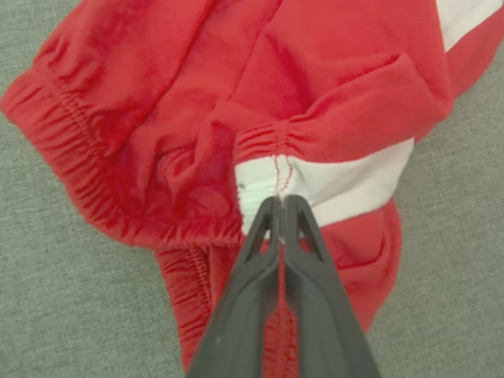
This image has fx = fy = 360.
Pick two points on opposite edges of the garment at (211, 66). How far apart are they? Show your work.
Actual size ≈ 14.0 cm
Endpoints: (82, 2), (404, 163)
Apparent size = √((404 - 82)² + (163 - 2)²) = 360 px
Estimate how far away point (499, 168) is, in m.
0.184
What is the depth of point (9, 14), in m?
0.162
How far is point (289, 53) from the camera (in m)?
0.154
